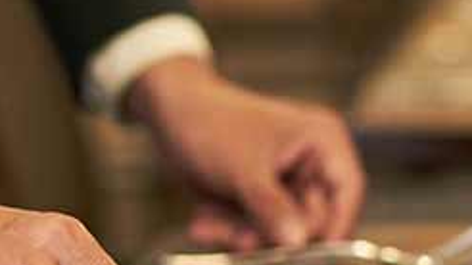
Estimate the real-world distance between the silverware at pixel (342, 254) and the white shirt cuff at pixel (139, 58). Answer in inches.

8.4

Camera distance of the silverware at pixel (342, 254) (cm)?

166.3

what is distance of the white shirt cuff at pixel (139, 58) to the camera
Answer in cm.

181.7

